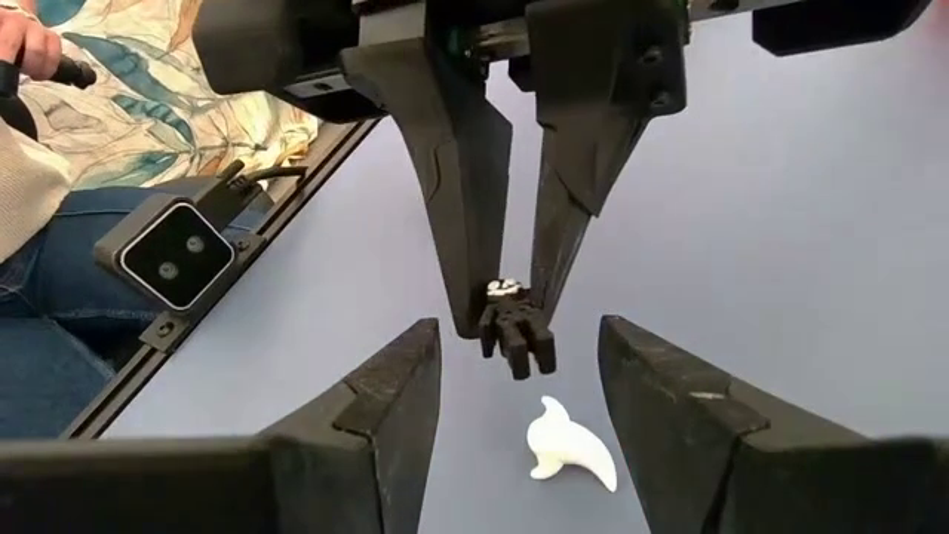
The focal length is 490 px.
Query: If this were one lens of a stereo pair, which would show the smaller disparity between left and right images: the white ghost trinket located at (571,447) or the skeleton located at (518,344)?
Result: the white ghost trinket
Query: Is it correct to say that the skeleton located at (518,344) sits farther from the camera than the white ghost trinket located at (571,447)?
Result: no
